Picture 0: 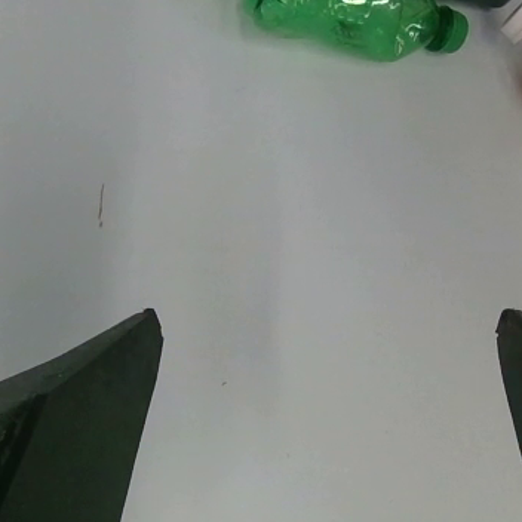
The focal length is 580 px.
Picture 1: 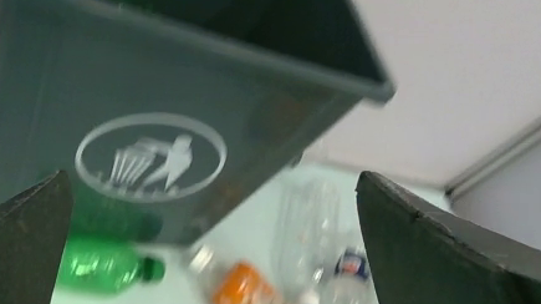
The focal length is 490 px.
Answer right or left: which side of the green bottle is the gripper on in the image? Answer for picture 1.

Right

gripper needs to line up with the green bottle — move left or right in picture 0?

Right

